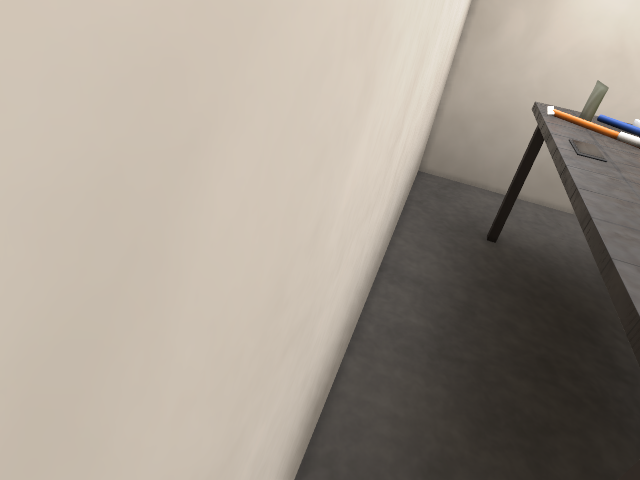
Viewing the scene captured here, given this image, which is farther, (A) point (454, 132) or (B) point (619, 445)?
(A) point (454, 132)

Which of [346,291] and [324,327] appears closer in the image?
[324,327]

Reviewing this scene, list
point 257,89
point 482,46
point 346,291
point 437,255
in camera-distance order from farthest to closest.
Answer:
point 482,46 > point 437,255 > point 346,291 > point 257,89

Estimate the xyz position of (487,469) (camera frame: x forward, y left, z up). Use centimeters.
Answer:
(117.5, -47.8, -65.5)

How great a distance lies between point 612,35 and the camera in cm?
228.5

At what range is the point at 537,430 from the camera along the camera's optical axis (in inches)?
51.64

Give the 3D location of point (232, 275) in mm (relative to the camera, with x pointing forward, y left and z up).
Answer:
(220, 47, -19)

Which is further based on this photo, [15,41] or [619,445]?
[619,445]

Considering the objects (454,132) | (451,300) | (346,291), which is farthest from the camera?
(454,132)

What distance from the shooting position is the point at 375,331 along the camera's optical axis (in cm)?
156.5

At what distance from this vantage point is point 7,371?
0.10m

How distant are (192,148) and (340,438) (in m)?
1.20

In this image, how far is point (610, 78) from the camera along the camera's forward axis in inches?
93.68

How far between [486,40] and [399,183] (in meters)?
1.70

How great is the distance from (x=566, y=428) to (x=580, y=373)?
30.4cm

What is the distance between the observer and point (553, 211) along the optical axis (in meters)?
2.79

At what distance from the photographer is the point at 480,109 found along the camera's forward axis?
268.3cm

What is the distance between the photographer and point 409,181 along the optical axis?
2111 millimetres

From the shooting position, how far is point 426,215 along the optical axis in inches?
95.92

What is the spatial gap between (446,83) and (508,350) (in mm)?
1808

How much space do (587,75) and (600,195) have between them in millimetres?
1814

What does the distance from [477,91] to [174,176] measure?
2868 millimetres

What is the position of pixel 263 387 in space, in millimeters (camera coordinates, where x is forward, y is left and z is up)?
(377, 52, -135)
